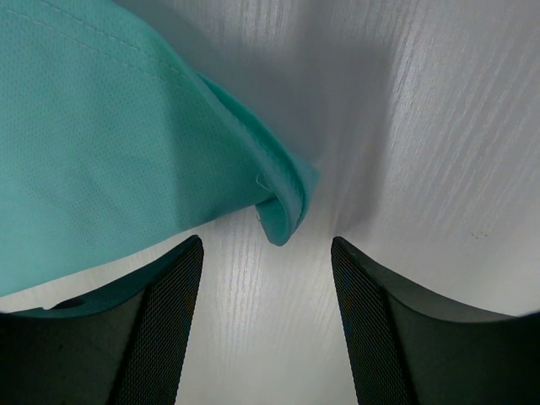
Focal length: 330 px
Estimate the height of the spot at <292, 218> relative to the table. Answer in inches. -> 1.0
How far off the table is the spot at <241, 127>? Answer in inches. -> 0.7
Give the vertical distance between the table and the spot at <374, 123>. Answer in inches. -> 0.0
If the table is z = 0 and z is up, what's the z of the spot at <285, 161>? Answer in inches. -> 0.7
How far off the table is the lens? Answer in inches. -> 4.7
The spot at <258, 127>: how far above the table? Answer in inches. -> 0.6
